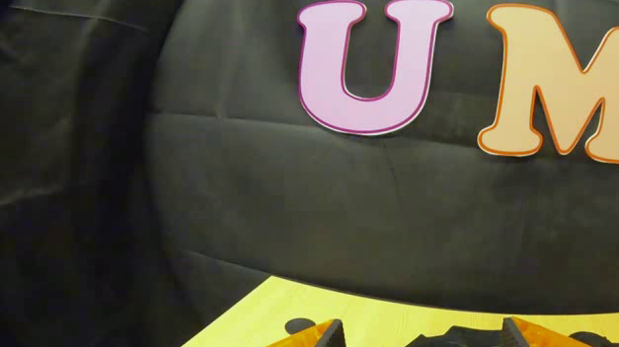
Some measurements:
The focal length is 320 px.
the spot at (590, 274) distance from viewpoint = 37.9 cm
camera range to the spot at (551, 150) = 40.0 cm
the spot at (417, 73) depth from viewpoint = 49.6 cm
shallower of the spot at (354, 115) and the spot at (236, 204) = The spot at (354, 115)
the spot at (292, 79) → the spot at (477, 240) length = 49.9 cm
